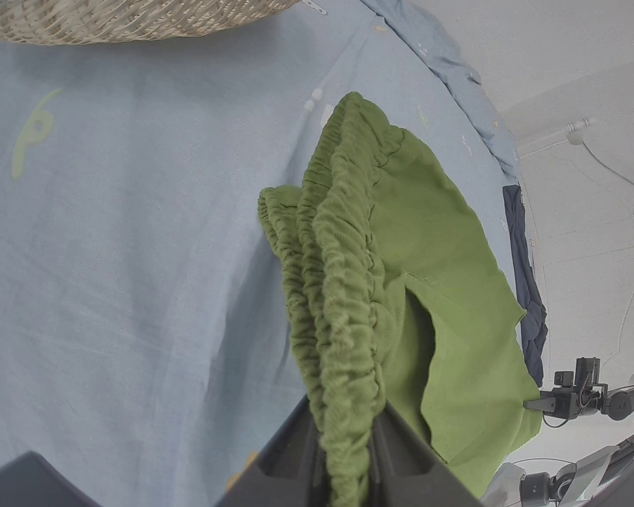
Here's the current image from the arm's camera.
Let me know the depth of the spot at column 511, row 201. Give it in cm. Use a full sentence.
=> From the lens, the spot at column 511, row 201 is about 53 cm away.
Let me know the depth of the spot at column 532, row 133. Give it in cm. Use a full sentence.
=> From the lens, the spot at column 532, row 133 is about 95 cm away.
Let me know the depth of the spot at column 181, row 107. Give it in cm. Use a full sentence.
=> From the lens, the spot at column 181, row 107 is about 11 cm away.
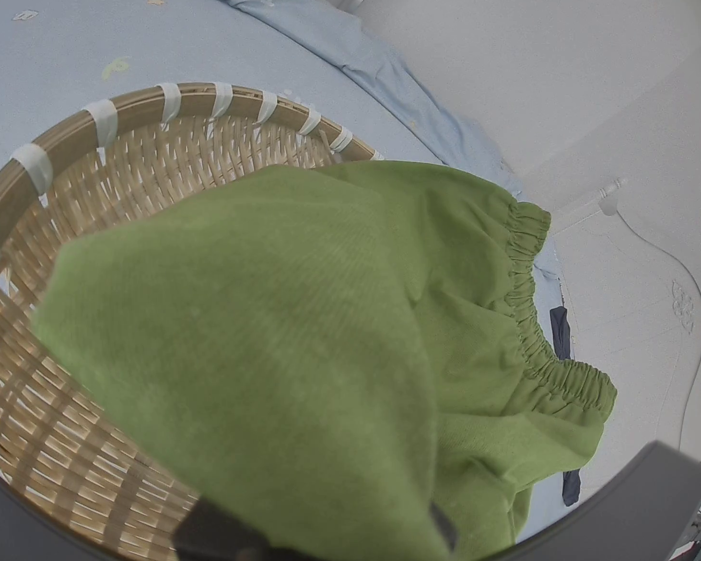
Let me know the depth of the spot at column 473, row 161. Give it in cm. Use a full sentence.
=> From the lens, the spot at column 473, row 161 is about 52 cm away.
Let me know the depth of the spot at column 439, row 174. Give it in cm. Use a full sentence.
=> From the lens, the spot at column 439, row 174 is about 17 cm away.
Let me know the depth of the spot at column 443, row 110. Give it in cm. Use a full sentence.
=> From the lens, the spot at column 443, row 110 is about 46 cm away.
